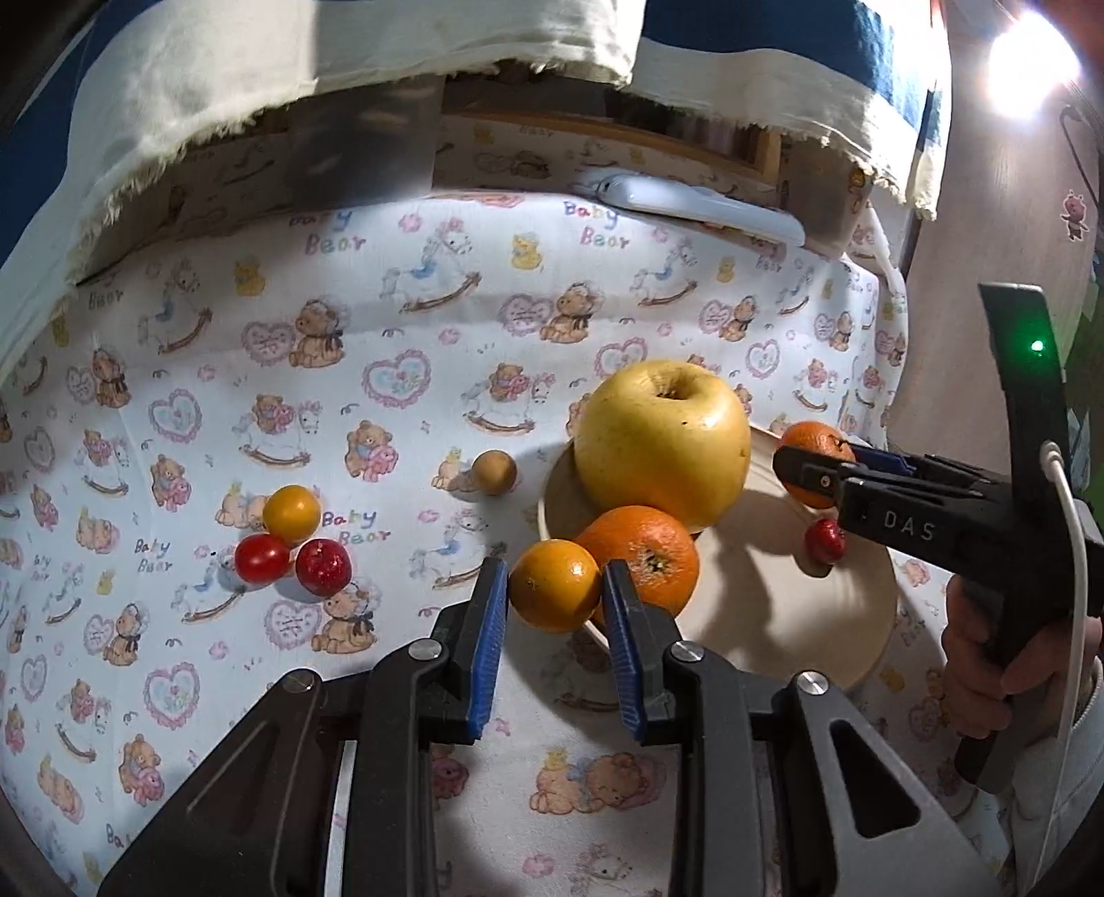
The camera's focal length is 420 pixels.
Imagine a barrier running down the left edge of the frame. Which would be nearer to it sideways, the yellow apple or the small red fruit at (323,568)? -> the small red fruit
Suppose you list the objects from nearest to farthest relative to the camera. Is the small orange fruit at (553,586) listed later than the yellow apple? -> no
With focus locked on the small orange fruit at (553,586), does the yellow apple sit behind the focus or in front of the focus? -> behind the focus
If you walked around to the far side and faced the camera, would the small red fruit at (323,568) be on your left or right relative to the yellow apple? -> right
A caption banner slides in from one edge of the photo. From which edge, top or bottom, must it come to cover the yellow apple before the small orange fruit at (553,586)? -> top
